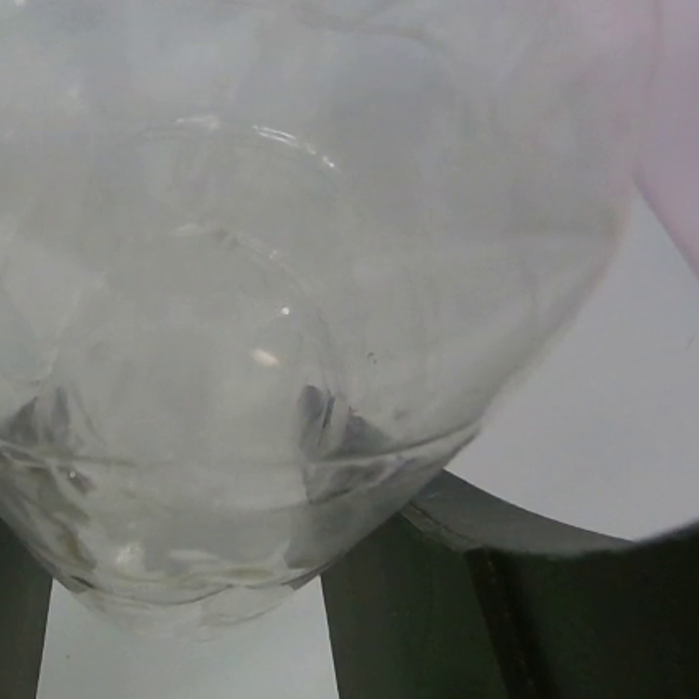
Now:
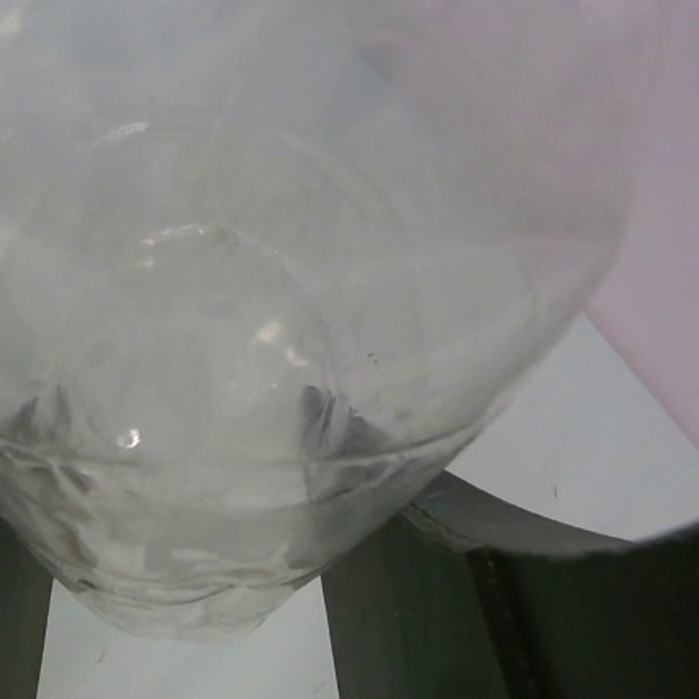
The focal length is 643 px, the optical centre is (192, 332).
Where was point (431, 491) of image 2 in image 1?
on the gripper
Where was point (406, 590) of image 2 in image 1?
on the gripper
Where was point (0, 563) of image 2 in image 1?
on the gripper
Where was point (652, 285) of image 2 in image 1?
out of view
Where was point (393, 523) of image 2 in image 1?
on the gripper
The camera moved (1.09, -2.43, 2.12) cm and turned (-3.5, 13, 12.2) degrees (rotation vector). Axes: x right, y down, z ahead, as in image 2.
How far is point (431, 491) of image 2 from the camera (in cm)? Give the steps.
Same point in image 1: it moves with the camera, so can't triangulate
Depth by eye: about 8.7 cm
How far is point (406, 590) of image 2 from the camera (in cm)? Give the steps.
Same point in image 1: it moves with the camera, so can't triangulate
Depth by eye: about 7.7 cm
